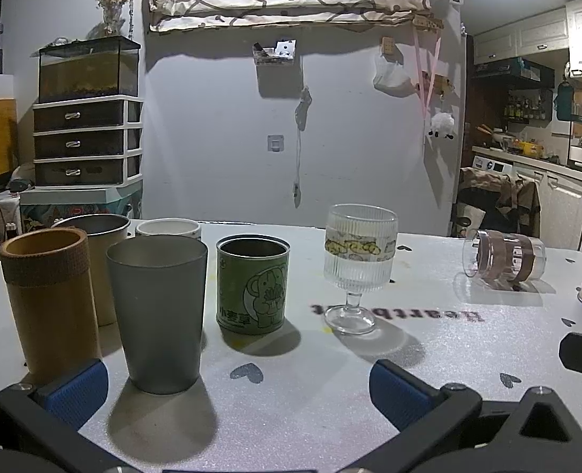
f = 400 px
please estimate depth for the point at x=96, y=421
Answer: 0.236 m
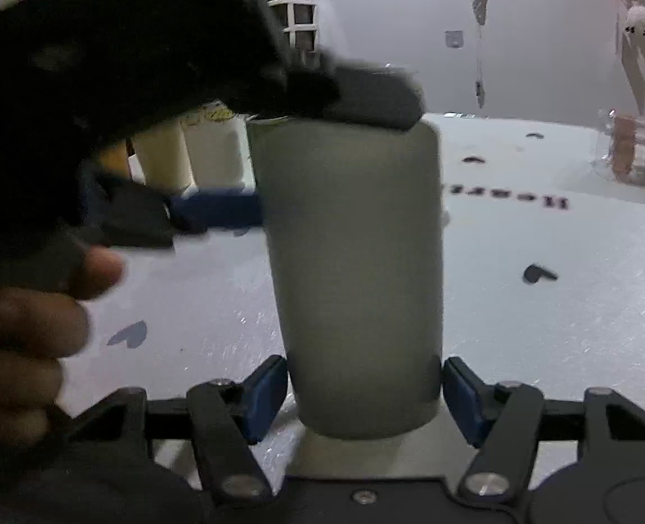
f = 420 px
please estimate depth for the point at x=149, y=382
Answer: 0.210 m
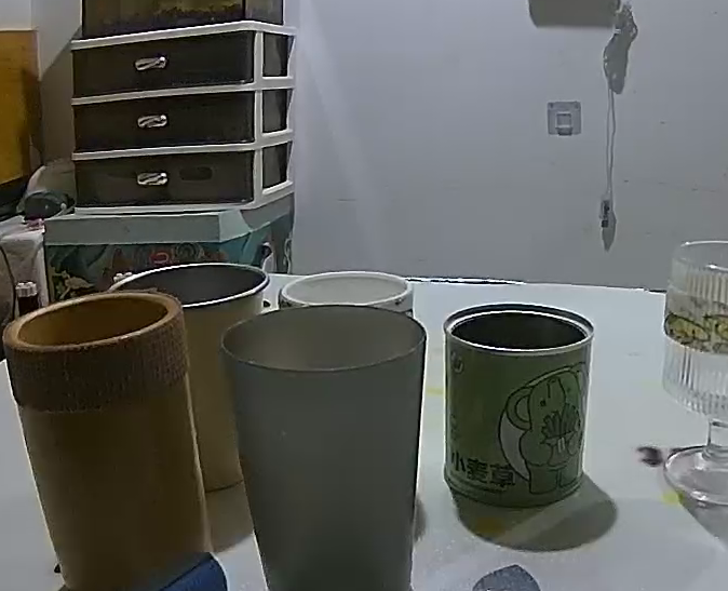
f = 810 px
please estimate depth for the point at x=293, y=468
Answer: 0.272 m
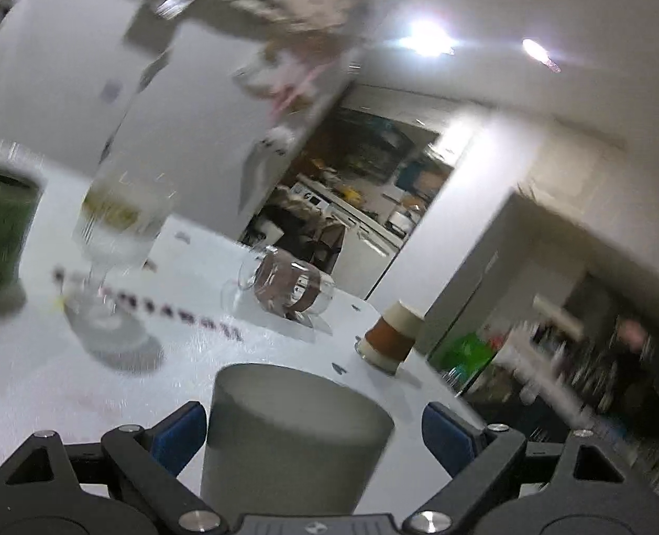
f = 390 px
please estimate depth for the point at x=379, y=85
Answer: 3.074 m
